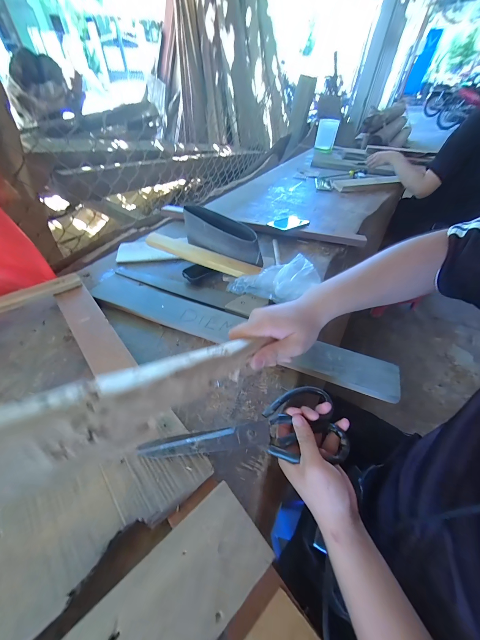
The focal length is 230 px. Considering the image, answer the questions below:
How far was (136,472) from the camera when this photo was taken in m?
0.27

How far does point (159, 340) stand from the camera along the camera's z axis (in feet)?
1.52

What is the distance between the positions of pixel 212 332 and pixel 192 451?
22.6 cm

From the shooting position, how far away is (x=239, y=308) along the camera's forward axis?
51.1cm

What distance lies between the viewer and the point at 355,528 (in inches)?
9.49

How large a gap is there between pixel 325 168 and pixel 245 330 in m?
1.51

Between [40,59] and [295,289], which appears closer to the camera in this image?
[295,289]

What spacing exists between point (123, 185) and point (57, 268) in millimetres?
1225

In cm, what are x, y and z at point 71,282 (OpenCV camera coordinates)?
(-38.1, -8.0, 51.5)

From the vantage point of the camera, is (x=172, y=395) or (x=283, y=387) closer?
(x=172, y=395)

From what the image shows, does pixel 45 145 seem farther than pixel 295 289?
Yes

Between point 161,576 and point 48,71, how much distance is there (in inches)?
113.29

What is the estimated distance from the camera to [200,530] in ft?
0.76

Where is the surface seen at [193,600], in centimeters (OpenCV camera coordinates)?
(-4.4, 26.0, 20.0)

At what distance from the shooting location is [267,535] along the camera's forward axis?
0.859ft

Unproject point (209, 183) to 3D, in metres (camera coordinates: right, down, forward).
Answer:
(-0.178, -0.760, 1.344)

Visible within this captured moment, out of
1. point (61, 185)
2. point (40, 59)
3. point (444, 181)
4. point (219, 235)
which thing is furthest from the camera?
point (40, 59)

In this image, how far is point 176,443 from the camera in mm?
288

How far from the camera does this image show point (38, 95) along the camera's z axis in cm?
181.2

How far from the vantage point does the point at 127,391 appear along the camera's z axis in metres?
0.17

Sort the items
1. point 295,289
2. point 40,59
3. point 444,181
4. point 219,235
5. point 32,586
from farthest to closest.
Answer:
point 40,59
point 444,181
point 219,235
point 295,289
point 32,586

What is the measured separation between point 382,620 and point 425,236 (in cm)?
43.6

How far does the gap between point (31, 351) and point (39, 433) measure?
402 millimetres
